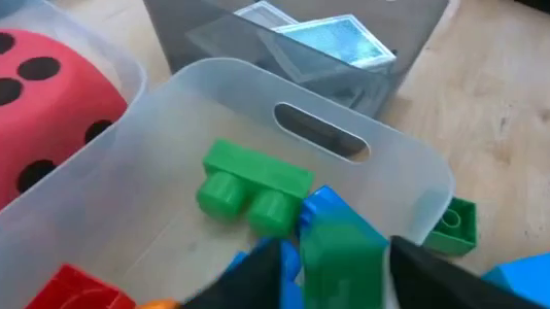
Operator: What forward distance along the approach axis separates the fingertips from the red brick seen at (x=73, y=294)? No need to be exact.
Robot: 24mm
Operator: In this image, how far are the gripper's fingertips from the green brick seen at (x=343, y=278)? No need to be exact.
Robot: 16mm
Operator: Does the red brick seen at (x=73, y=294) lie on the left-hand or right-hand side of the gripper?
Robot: left
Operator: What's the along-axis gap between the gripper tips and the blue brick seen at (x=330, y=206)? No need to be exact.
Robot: 73mm
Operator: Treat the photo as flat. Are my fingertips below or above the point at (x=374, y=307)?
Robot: above
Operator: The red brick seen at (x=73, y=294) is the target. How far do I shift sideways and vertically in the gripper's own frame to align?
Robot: left: 111mm, then down: 38mm
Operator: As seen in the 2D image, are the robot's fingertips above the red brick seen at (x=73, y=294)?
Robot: yes
